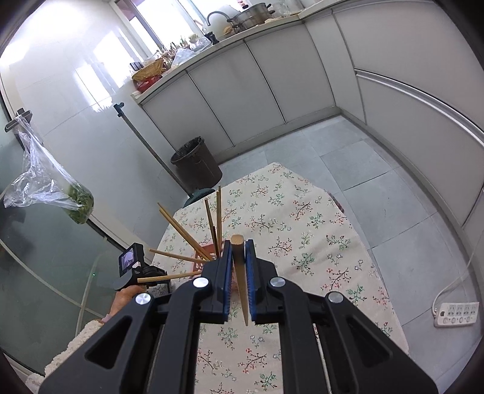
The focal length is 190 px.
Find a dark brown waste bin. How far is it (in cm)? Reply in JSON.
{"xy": [200, 171], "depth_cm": 115.8}
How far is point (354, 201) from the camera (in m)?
0.660
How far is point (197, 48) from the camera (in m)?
1.222
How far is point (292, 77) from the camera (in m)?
0.964
